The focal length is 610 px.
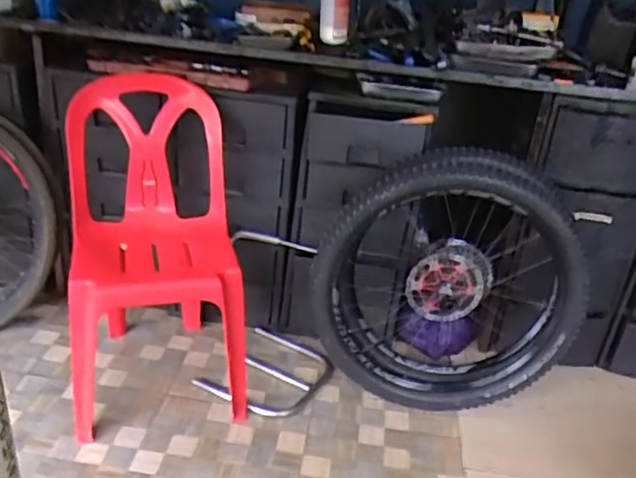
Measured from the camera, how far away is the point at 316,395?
169.8cm

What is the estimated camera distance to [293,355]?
6.119 ft

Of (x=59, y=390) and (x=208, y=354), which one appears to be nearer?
(x=59, y=390)

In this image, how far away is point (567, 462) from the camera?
5.229 ft

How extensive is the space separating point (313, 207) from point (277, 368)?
48.6 cm

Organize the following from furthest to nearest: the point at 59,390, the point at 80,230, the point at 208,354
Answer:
the point at 208,354 > the point at 59,390 > the point at 80,230

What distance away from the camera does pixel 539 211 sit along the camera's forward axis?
1.481 metres

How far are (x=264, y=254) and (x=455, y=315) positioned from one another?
554mm

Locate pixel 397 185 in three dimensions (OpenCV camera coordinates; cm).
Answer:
(18.5, -12.6, 143.2)

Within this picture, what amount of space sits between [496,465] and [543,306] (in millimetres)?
434

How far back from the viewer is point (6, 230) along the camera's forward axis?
186.2cm

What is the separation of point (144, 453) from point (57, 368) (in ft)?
1.462

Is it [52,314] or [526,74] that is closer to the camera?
[526,74]

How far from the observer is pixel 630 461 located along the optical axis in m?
1.618

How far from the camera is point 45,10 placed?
5.569 feet

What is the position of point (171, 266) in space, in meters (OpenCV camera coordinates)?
(-0.358, 0.068, 1.490)

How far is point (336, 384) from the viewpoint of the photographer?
1768 millimetres

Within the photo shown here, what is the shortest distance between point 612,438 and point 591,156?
0.774 metres

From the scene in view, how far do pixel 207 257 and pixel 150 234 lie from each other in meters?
0.184

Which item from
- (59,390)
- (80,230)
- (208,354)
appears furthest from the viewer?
(208,354)

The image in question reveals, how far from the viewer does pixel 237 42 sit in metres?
1.646

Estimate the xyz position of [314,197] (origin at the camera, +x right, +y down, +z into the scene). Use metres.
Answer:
(-0.011, -0.120, 1.777)

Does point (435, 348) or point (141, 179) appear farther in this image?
point (435, 348)
